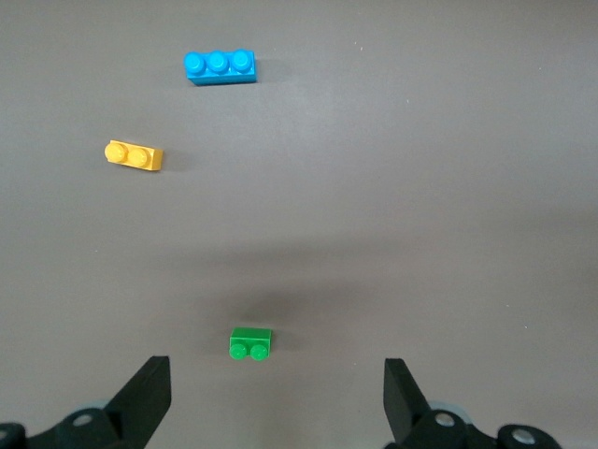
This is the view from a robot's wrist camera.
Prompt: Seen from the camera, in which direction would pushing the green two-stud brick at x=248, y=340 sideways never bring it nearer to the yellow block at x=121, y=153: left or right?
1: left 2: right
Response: 2

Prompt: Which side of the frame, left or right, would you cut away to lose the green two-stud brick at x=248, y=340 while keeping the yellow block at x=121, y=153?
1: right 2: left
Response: 1

